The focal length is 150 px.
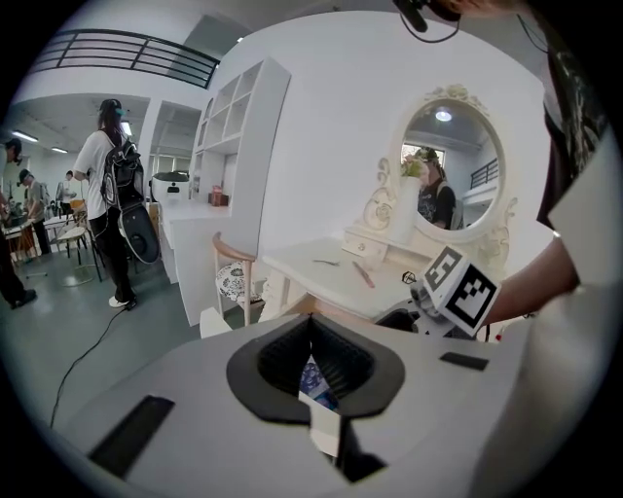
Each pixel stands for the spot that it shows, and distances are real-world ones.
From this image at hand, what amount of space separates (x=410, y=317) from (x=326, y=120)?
93.0 centimetres

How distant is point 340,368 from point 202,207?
1280mm

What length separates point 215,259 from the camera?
797 millimetres

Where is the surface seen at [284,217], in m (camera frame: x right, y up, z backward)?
(-0.163, 0.182, -0.915)

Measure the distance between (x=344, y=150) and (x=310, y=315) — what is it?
2.522 feet

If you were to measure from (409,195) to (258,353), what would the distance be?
1.900 feet

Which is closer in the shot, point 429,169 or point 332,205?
point 429,169

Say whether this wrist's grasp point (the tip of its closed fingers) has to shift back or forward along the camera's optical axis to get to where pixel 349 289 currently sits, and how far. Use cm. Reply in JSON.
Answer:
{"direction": "forward", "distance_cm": 20.4}

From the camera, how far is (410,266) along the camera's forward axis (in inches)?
21.08

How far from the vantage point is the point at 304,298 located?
345 mm

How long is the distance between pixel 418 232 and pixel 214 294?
121.0cm

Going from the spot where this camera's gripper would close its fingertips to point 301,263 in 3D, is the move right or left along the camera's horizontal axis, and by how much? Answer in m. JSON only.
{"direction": "left", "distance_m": 0.033}

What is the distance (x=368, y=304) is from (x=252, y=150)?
1.007m

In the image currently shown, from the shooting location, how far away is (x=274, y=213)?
961 millimetres

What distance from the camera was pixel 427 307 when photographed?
13.9cm

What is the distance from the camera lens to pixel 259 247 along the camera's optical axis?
110.7 centimetres

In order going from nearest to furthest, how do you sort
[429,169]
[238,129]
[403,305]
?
[403,305], [429,169], [238,129]

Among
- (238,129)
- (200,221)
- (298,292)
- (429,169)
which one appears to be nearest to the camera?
(298,292)

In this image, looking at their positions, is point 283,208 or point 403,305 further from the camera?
point 283,208

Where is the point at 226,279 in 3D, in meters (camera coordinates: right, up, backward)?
(-0.470, -0.190, -0.745)

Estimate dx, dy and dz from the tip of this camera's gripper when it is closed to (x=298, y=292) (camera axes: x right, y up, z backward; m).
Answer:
(-0.044, -0.084, -0.310)

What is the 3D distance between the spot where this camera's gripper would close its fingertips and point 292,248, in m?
0.388

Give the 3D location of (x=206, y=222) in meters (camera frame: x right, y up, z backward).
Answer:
(-0.575, 0.131, -0.712)

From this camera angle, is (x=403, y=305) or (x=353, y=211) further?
(x=353, y=211)

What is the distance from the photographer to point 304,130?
0.743 meters

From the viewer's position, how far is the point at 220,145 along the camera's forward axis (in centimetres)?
89.1

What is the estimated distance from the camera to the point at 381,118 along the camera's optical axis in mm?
505
